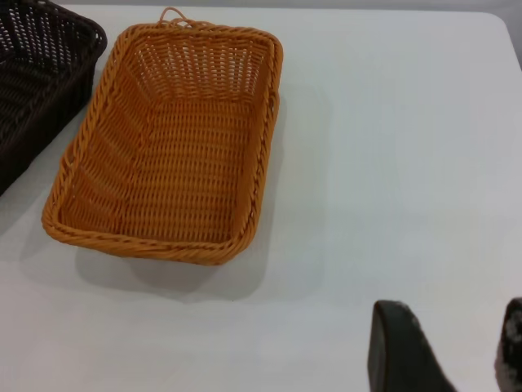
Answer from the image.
Q: Does the width of the brown basket at (161, 177) exceed 30 cm? (Y/N)
A: N.
Q: The black basket at (51, 46) to the brown basket at (161, 177), how far (centimeters)?
A: 24.4 cm.
Q: Where along the depth axis is the black basket at (51, 46), counting from the camera (centimeters)?
A: 64.1 cm.
